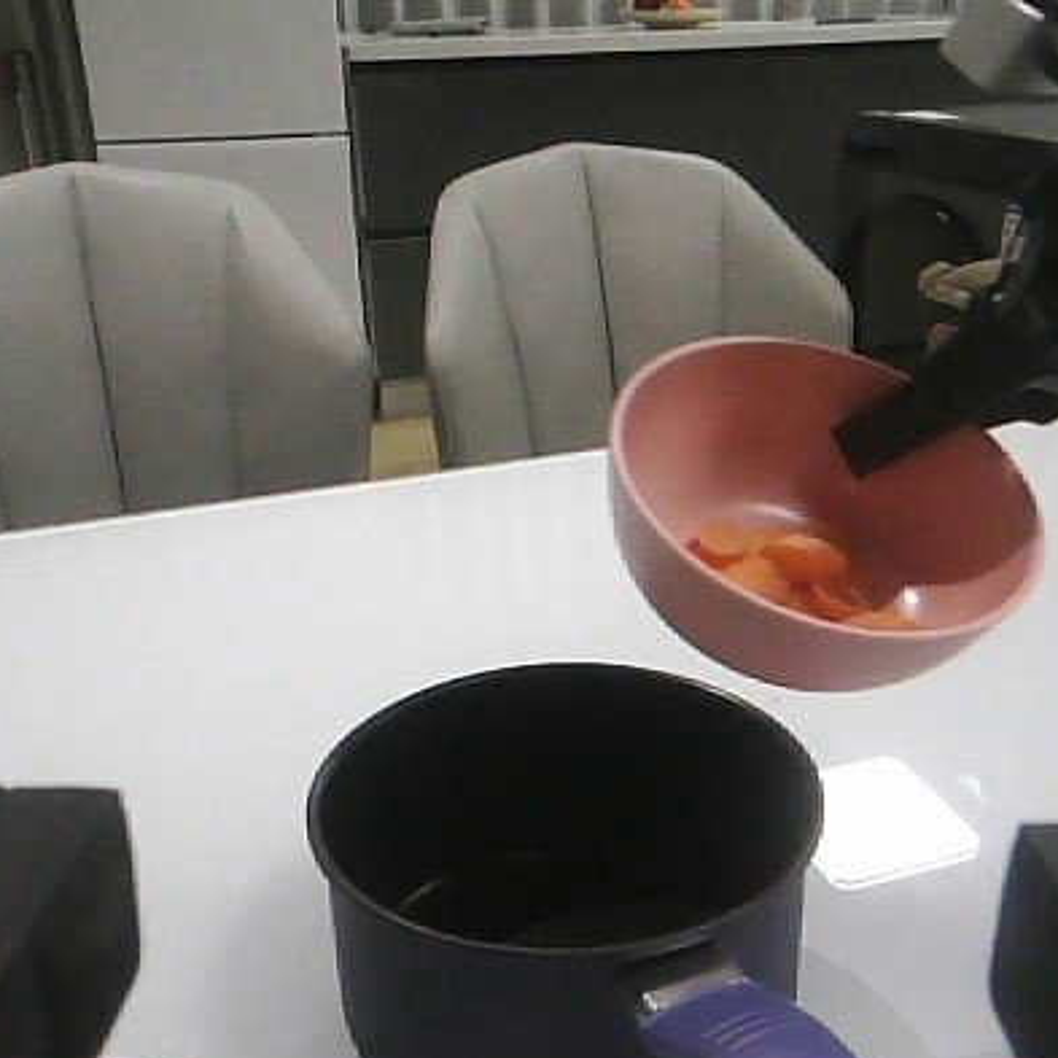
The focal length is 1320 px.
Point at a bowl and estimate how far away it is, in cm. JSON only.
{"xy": [722, 429], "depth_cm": 44.3}
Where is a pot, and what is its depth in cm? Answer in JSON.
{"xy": [561, 849], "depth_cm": 53.4}
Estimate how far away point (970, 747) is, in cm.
61.6
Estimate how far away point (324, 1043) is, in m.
0.454
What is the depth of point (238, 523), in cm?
88.1
